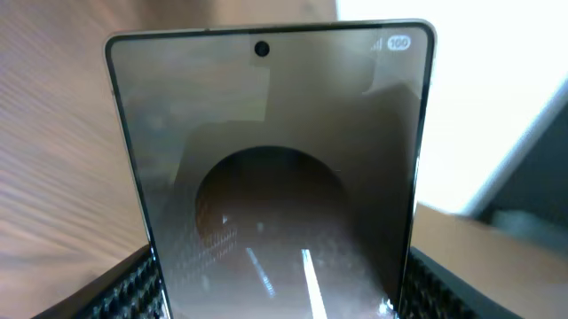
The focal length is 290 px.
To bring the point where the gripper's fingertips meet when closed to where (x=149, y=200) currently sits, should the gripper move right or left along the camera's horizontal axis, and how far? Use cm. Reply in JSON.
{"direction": "left", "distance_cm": 3.8}

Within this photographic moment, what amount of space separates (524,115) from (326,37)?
623 mm

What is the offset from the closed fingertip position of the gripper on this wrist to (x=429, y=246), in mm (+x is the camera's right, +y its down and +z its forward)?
(478, 255, 856)

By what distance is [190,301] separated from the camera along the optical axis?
97 millimetres

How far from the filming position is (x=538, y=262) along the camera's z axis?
851 mm

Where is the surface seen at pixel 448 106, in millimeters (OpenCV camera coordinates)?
(337, -111, 594)

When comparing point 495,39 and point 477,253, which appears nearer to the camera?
point 495,39

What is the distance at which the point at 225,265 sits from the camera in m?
0.091

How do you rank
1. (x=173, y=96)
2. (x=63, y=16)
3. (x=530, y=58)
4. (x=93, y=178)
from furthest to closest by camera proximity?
(x=530, y=58), (x=93, y=178), (x=63, y=16), (x=173, y=96)

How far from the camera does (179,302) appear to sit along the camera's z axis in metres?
0.097

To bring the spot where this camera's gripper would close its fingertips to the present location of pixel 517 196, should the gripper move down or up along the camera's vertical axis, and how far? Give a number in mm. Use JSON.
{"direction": "down", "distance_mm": 59}

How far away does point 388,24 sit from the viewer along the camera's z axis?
0.216ft

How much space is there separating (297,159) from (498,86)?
1.870 feet

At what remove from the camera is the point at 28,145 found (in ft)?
0.728

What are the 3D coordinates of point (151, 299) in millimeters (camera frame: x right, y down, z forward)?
(-39, 41, 84)

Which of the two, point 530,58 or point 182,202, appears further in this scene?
point 530,58

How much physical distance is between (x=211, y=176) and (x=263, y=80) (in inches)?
1.19

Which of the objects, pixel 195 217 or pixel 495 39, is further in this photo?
pixel 495 39

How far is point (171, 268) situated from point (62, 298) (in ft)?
0.996

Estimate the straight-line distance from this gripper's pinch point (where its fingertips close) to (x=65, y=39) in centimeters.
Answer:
23.8

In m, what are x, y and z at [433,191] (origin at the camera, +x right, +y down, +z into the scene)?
(0.478, 0.103, 0.932)

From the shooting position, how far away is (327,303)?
9.6cm

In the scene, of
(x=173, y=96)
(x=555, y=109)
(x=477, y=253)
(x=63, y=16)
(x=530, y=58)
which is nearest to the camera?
(x=173, y=96)

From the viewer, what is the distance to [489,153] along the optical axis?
2.128 ft

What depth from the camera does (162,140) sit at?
7.7 centimetres

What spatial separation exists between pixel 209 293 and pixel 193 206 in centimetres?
3.4

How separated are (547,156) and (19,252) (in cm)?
82.3
